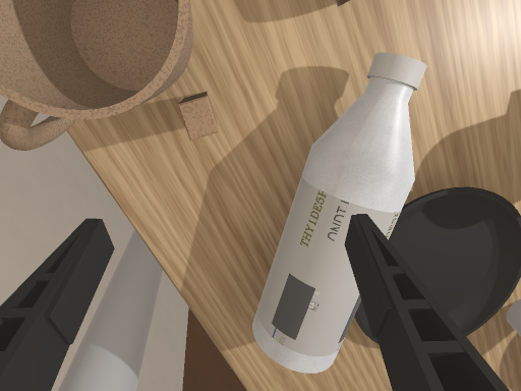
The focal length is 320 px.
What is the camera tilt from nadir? About 22°
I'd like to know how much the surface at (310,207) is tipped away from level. About 63°
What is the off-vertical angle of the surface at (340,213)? About 60°
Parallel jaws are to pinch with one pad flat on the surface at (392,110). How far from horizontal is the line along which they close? About 62°
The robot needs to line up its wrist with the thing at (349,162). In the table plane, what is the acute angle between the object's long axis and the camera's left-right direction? About 74°
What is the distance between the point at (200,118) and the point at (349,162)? About 8.4 centimeters
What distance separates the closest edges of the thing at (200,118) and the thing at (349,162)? About 6.1 centimeters
